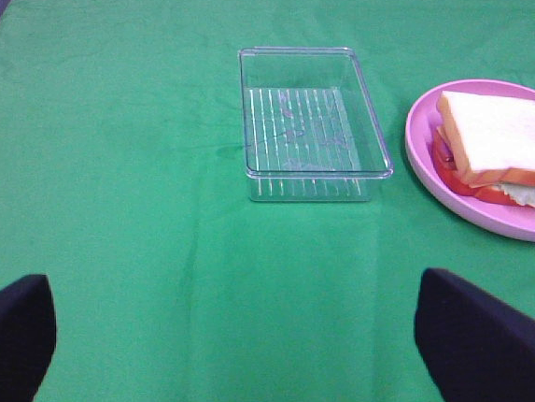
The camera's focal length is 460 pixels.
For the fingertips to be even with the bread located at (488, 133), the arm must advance 33 cm.
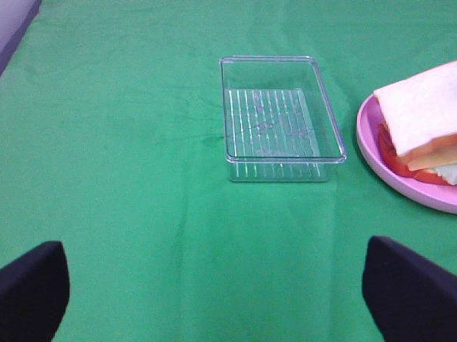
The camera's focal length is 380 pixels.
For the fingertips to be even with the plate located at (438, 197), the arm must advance 26 cm.
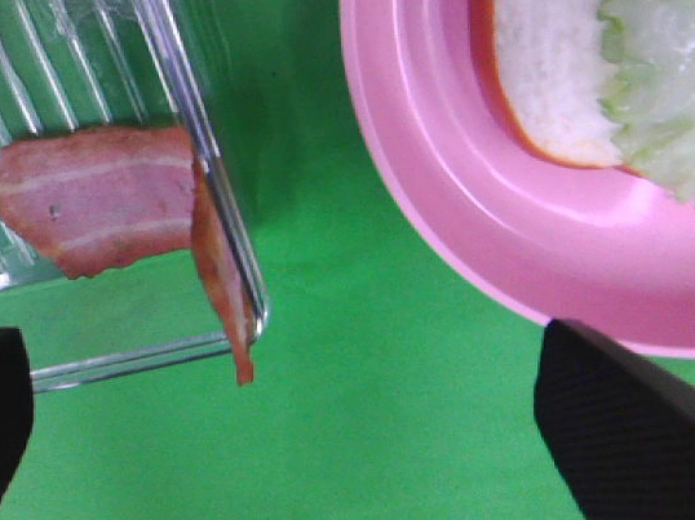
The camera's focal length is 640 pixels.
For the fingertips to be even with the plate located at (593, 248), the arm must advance 7 cm.
